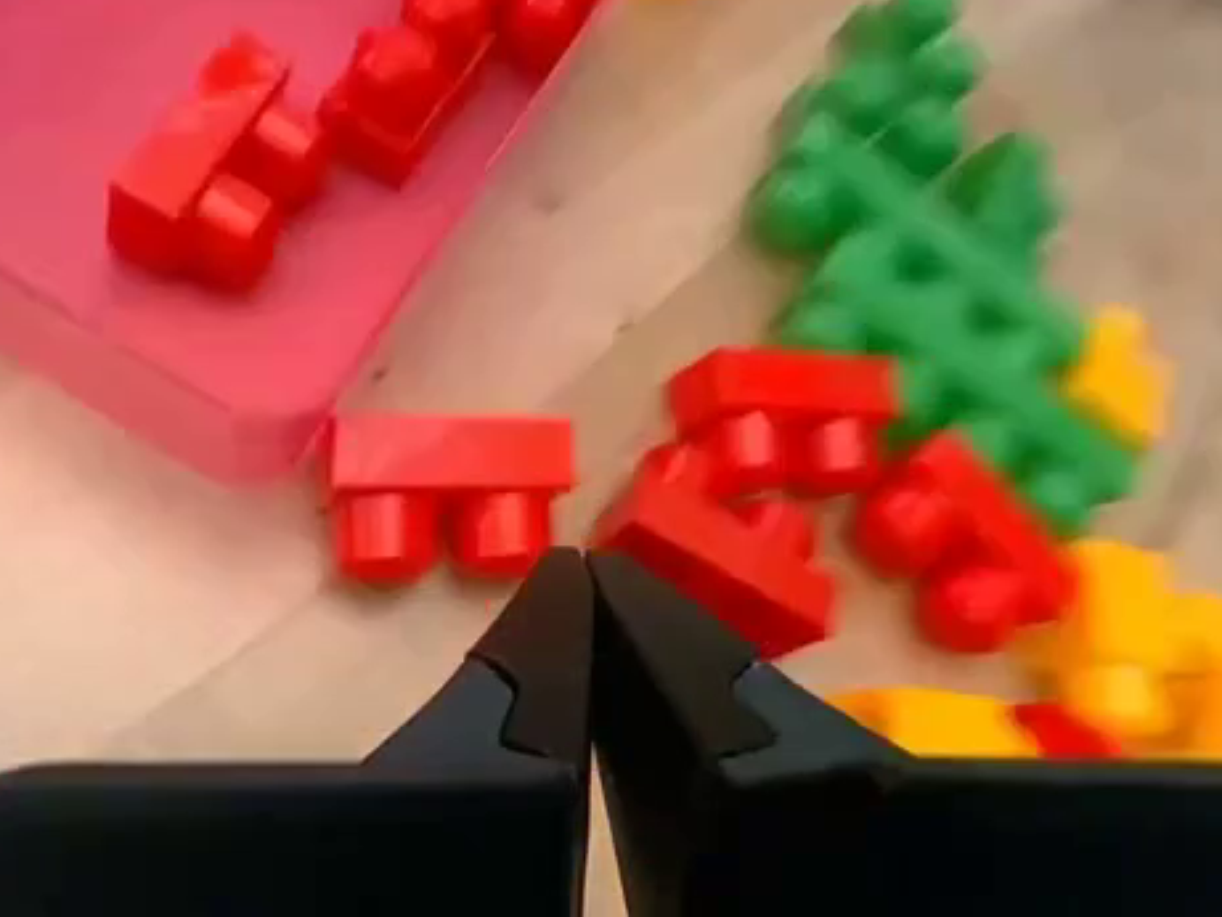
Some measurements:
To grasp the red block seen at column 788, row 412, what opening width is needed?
That'd be about 4.1 cm.
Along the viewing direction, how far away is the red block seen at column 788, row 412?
The camera is 25.3 cm from the red block seen at column 788, row 412.
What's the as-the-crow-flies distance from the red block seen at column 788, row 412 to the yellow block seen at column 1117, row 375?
Approximately 13.0 cm.
